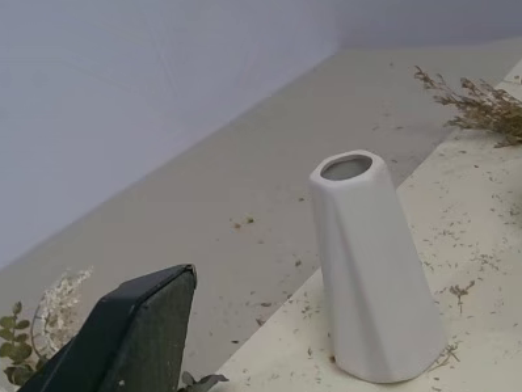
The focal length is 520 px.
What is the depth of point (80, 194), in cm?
66.1
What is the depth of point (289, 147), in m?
0.688
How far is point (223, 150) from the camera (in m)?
0.737
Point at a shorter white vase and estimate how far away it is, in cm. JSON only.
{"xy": [387, 332], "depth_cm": 30.1}
